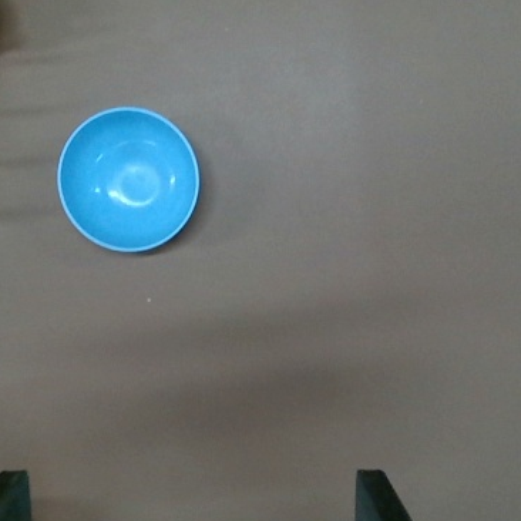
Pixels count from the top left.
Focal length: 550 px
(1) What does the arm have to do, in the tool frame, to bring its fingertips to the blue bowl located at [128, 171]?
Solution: left 3.7 inches, up 5.2 inches and forward 16.1 inches
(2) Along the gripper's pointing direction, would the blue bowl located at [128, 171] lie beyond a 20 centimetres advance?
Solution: yes
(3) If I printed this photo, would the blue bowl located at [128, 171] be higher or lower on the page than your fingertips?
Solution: higher
